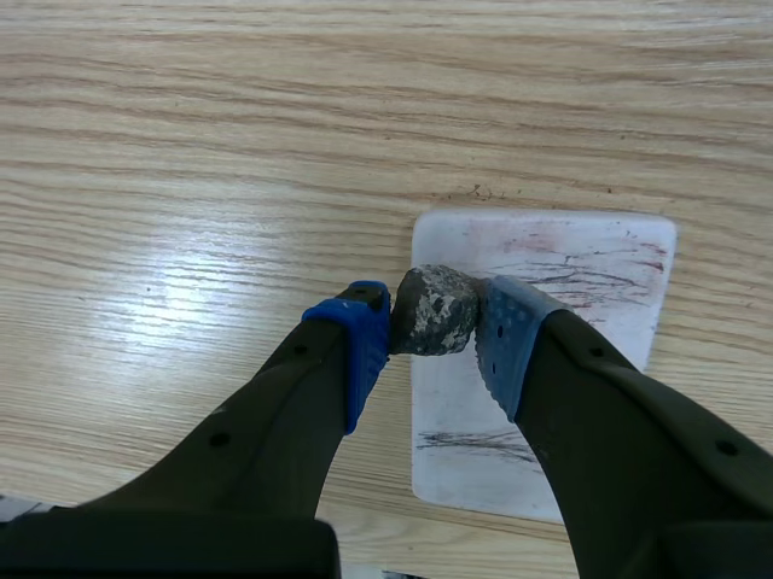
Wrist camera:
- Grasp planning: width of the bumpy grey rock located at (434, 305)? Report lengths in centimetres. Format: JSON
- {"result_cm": 2.3}
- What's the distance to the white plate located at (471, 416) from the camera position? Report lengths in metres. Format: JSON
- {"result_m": 0.138}
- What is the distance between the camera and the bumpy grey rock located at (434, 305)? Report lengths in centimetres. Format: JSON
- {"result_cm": 12.4}
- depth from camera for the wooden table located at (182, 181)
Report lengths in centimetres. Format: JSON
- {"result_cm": 13.8}
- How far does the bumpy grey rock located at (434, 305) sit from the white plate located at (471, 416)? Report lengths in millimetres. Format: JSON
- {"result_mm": 37}
